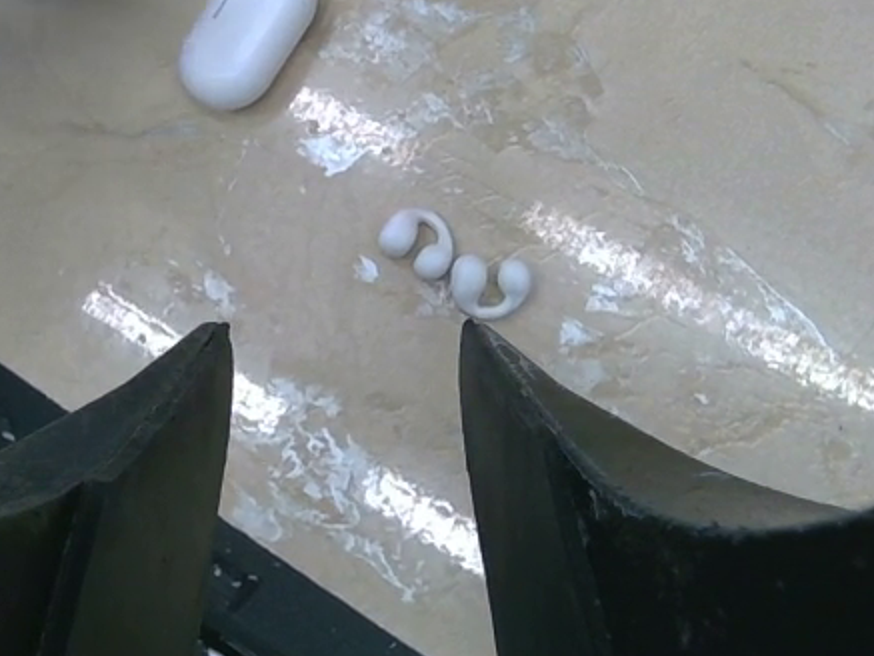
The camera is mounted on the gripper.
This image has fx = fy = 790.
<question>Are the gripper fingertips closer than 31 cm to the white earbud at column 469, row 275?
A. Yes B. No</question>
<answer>A.</answer>
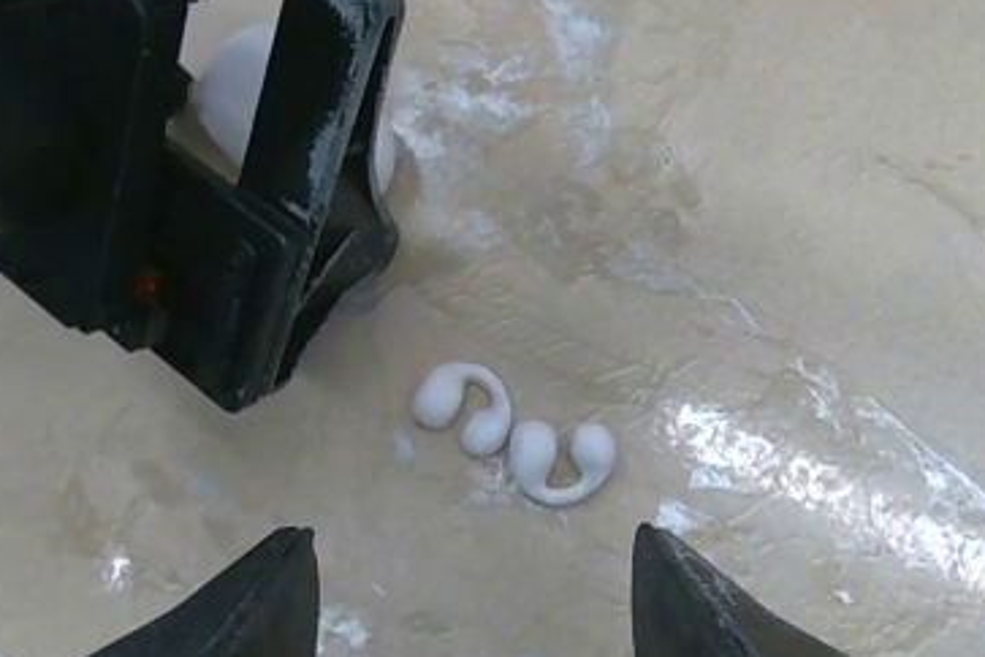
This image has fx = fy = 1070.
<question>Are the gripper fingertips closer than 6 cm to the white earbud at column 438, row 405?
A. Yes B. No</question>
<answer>B.</answer>
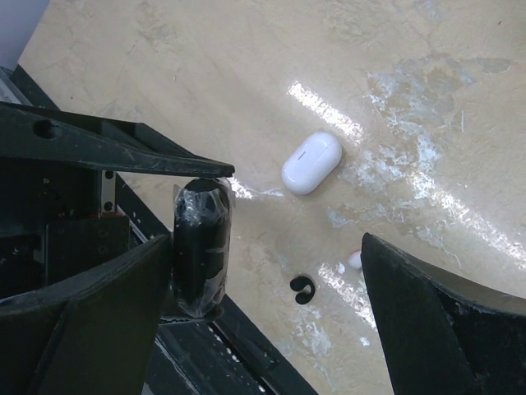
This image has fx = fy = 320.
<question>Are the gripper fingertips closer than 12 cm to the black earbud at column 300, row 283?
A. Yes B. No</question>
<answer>B.</answer>
